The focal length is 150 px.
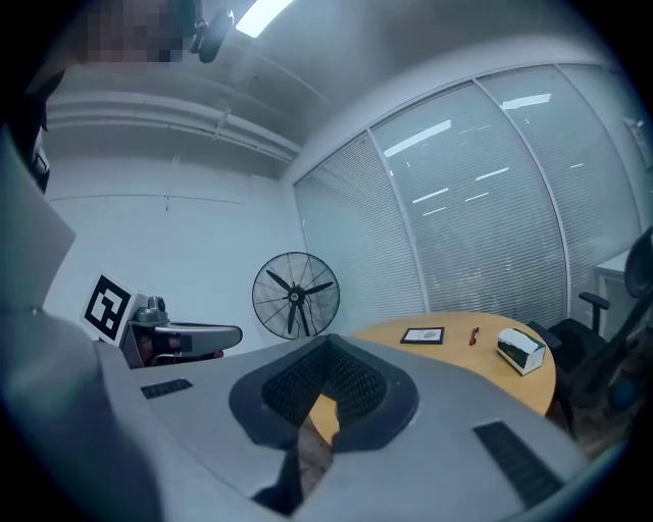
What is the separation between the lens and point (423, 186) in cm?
91.1

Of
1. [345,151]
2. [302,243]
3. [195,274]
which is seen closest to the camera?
[195,274]

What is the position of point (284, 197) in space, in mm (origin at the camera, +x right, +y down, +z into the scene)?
(-566, -828, 1884)

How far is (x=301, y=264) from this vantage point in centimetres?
128.2

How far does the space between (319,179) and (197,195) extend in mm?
1242

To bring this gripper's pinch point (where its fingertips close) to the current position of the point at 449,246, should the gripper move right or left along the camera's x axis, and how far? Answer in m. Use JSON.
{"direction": "right", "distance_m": 0.801}

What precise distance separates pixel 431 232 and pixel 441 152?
58.1 cm

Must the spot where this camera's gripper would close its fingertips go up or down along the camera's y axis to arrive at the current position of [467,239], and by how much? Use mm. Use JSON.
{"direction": "up", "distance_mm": 190}

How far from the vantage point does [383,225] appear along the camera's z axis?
114.3 centimetres

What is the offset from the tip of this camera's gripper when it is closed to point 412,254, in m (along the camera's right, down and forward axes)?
(0.613, -0.099, 0.912)

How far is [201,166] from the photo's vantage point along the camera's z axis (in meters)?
1.209

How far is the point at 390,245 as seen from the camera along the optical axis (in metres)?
1.121

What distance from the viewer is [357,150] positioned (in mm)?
1206

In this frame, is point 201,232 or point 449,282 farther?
point 201,232

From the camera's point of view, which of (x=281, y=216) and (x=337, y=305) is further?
(x=281, y=216)

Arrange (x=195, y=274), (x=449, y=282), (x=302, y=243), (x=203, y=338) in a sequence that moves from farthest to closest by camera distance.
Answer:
(x=302, y=243) > (x=195, y=274) > (x=449, y=282) > (x=203, y=338)

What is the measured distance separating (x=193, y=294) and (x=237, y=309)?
0.399 meters

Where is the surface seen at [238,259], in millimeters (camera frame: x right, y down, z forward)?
(-852, -13, 1351)

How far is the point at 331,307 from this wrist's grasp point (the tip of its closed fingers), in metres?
1.230

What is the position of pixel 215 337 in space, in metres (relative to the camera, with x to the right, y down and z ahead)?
(-0.120, 0.083, 0.134)

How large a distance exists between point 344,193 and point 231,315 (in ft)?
4.916

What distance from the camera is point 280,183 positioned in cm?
191.1

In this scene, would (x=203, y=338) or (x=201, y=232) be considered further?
(x=201, y=232)

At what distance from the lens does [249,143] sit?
1.290 meters

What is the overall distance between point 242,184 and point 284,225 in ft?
2.298

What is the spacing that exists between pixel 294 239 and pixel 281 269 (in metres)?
0.659

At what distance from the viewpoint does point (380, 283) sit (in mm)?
1196
